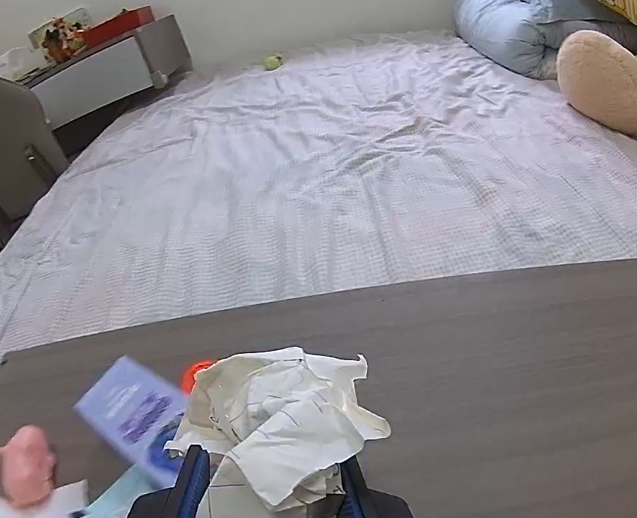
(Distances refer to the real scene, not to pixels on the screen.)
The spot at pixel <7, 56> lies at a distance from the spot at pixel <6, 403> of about 127.8 cm.
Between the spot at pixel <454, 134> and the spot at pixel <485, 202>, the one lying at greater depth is the spot at pixel <454, 134>.
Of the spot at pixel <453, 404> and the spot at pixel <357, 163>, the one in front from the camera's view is the spot at pixel <453, 404>.
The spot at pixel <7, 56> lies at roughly 100.0 cm from the camera.
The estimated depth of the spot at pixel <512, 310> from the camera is 24.4 cm.
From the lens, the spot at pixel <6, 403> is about 26.7 cm away.
